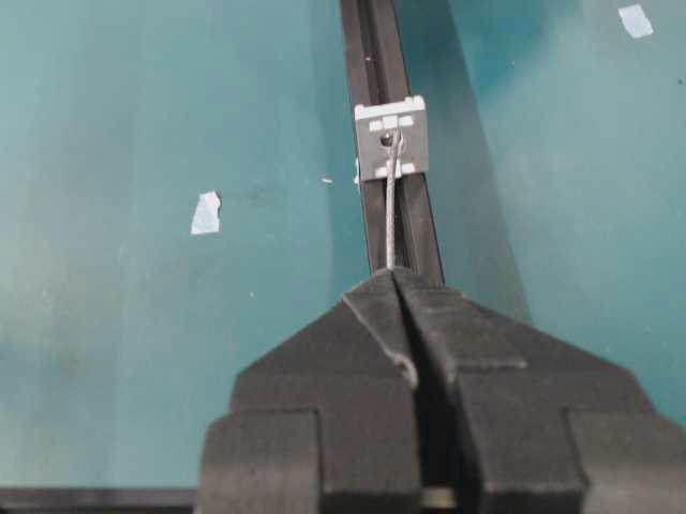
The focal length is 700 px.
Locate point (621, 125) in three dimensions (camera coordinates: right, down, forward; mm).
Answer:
(103, -52, 255)

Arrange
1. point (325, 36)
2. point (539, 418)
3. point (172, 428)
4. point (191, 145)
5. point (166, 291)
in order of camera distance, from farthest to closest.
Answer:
point (325, 36) > point (191, 145) > point (166, 291) > point (172, 428) > point (539, 418)

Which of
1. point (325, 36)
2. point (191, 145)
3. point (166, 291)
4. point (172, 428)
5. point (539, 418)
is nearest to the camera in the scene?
point (539, 418)

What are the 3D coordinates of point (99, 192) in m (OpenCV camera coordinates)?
(-0.093, -0.029, 0.269)

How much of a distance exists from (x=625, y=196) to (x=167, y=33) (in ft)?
0.684

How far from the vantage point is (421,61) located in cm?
28.5

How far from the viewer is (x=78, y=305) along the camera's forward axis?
0.242 meters

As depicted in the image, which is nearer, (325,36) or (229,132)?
(229,132)

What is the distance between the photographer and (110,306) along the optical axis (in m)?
0.240

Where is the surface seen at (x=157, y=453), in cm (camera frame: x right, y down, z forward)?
(-5.5, 5.6, 21.0)

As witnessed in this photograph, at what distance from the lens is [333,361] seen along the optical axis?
9.3cm

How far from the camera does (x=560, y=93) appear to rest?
10.50 inches

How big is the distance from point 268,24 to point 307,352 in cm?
24.7

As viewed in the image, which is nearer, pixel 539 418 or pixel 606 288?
pixel 539 418

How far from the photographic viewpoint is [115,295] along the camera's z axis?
24.3 cm

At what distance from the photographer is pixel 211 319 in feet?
0.763

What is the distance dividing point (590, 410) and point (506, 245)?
0.158 metres

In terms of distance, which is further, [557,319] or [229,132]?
[229,132]

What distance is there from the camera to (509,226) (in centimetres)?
23.8

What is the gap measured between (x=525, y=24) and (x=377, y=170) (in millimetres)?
130

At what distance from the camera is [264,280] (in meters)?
0.238

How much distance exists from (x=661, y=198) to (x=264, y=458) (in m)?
0.206

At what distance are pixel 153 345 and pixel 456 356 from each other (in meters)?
0.158
